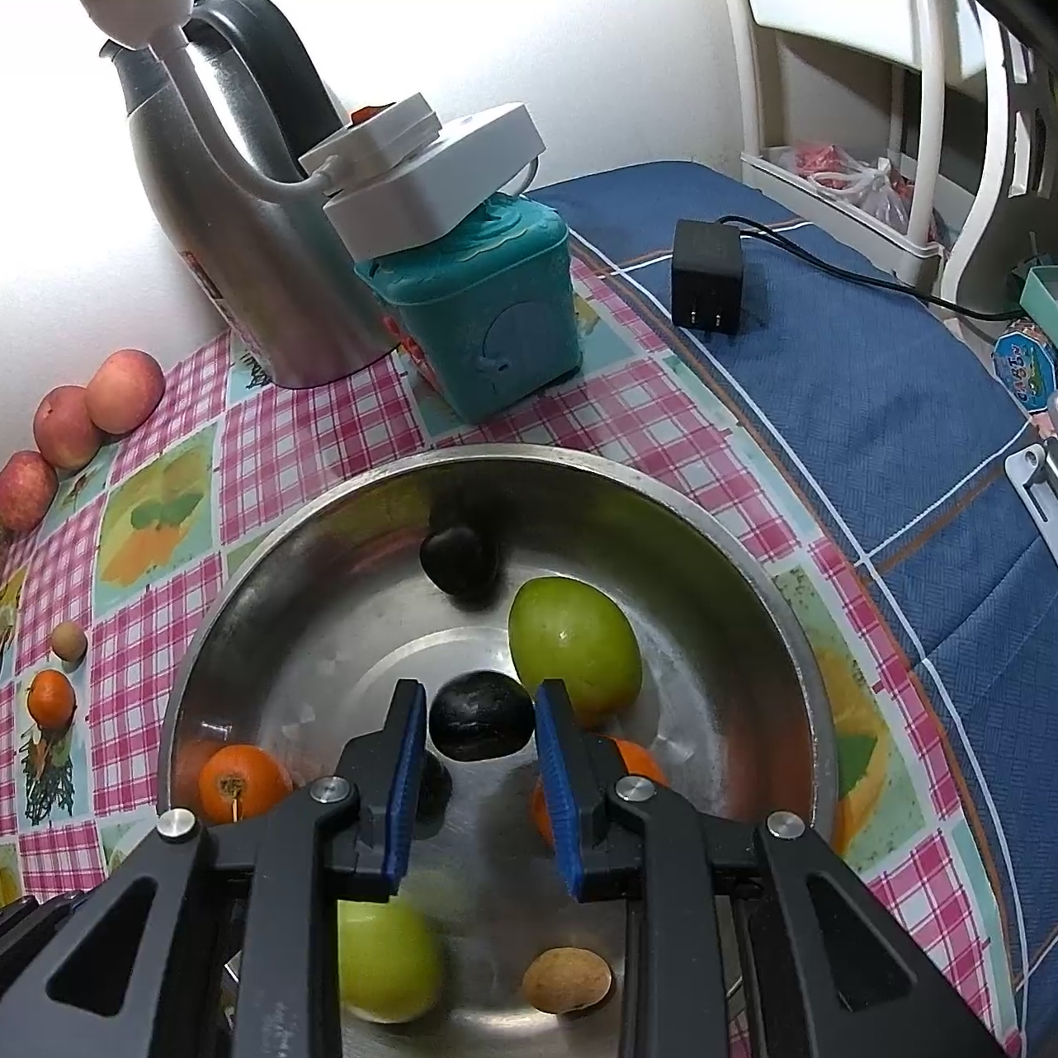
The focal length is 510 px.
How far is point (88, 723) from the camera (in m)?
0.225
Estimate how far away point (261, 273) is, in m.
0.220
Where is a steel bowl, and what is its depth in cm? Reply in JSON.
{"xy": [767, 592], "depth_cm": 13.3}
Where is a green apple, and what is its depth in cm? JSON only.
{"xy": [388, 960], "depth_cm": 10.8}
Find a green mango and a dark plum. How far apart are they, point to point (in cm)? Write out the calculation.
Green mango: at (573, 642), depth ~ 14.2 cm
Dark plum: at (480, 716), depth ~ 11.2 cm
Offset across the image ~ 3.0 cm
Depth offset = 14.2 - 11.2 = 3.0 cm
Total distance = sqrt(offset across the image**2 + depth offset**2) = sqrt(3.0**2 + 3.0**2) = 4.2 cm
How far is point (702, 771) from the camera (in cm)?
14.3
